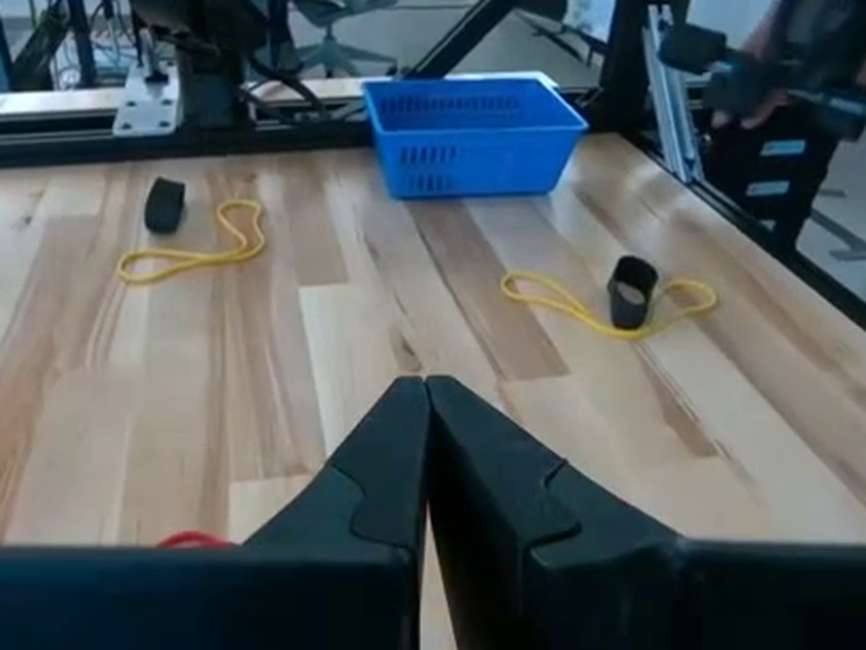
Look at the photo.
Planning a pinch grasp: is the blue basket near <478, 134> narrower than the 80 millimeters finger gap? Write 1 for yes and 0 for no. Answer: 0
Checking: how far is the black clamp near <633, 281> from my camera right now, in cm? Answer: It's 40.6 centimeters away.
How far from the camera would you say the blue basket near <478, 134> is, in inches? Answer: Close to 18.8 inches.
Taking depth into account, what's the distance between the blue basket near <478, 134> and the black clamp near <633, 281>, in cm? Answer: 14.9 centimeters or so.
